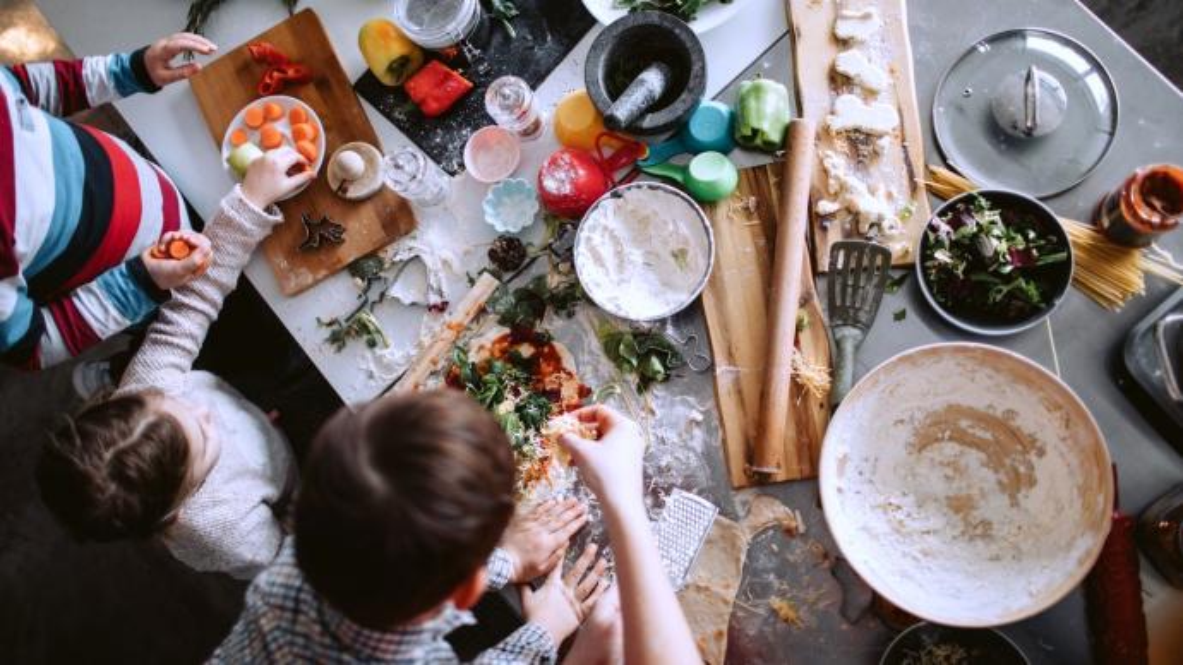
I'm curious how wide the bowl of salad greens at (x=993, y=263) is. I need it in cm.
I'd say 17.6 cm.
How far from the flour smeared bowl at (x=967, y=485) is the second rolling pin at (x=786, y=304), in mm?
Close to 288 mm.
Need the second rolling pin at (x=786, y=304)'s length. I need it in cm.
Somewhere around 41.2 cm.
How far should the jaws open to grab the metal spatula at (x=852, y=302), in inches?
It's about 2.4 in across.
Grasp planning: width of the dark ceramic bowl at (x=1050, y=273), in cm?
Approximately 17.5 cm.
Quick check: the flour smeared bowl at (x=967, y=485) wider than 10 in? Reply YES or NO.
YES
